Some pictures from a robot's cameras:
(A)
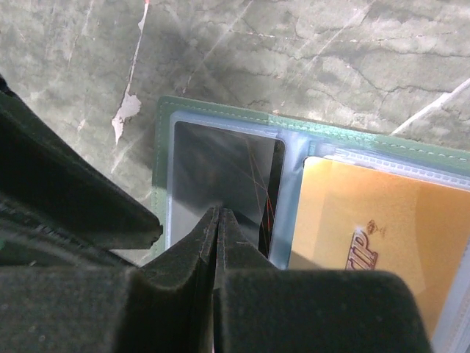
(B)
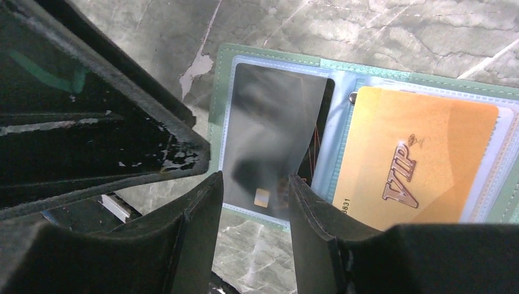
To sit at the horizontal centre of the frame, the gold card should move left.
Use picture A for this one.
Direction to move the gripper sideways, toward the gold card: right.
